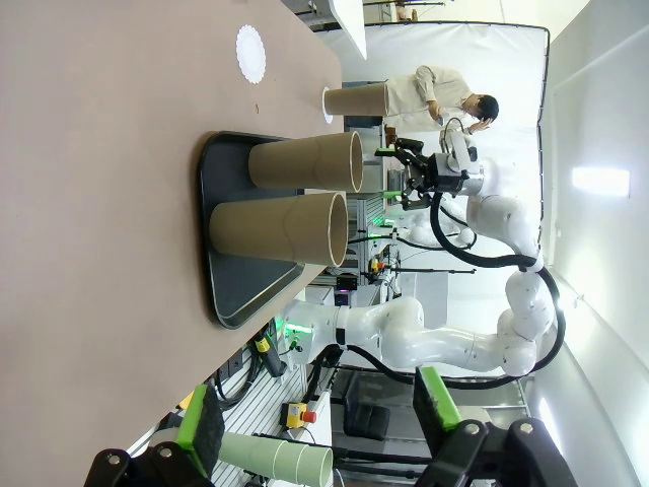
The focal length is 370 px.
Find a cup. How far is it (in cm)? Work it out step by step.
Location: (322, 161)
Edge pixels: (305, 138), (305, 187)
Size in the image = 187 − 138 = 49 px
True size ≈ 6.8 cm
Depth = focal length × true size ÷ size in the image = 370 × 6.8 ÷ 49 = 51.3 cm
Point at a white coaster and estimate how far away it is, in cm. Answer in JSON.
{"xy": [250, 53], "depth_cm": 51.8}
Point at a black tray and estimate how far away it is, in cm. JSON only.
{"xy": [241, 283], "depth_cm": 54.2}
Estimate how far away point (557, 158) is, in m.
3.144
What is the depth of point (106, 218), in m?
0.284
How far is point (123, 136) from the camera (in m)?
0.294
